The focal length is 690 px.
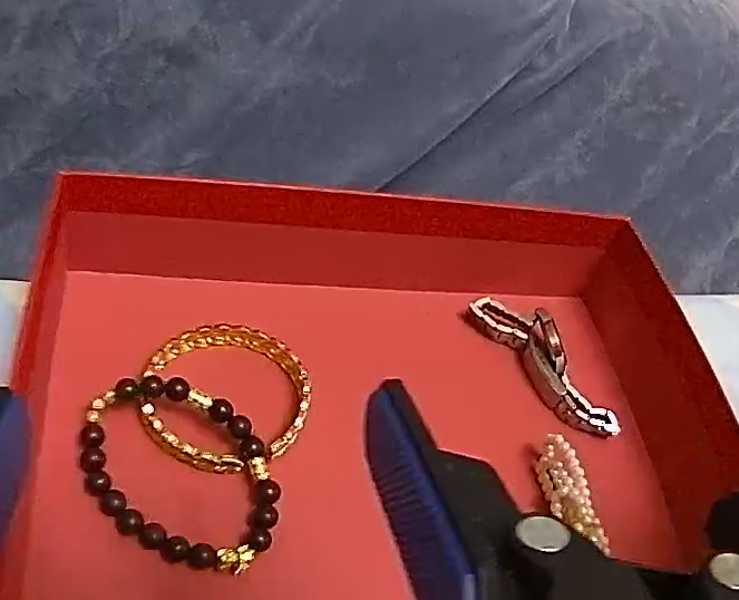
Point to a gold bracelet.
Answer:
(302, 396)

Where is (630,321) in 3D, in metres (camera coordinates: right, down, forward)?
(0.115, 0.011, 0.289)

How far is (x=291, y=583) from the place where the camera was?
0.651 feet

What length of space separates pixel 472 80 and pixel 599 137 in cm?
19.4

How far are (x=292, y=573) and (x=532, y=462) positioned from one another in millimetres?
102

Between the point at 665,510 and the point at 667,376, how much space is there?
53 mm

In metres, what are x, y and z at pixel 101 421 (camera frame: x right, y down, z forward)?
(-0.086, 0.041, 0.213)

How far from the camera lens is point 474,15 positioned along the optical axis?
0.680m

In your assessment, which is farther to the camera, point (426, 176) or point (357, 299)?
point (426, 176)

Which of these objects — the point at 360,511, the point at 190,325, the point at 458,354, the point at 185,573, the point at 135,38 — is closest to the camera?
the point at 185,573

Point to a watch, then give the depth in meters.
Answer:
(543, 368), 0.274 meters

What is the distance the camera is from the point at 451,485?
0.097m

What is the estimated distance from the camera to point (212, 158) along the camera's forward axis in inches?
26.53

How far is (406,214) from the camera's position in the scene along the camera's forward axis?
0.870 ft

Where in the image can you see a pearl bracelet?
[570,482]

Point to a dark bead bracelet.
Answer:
(180,476)

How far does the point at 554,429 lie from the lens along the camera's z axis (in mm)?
267

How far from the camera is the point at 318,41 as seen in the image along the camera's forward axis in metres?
0.643

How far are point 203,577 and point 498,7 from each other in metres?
0.659

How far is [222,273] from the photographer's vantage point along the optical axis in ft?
0.870
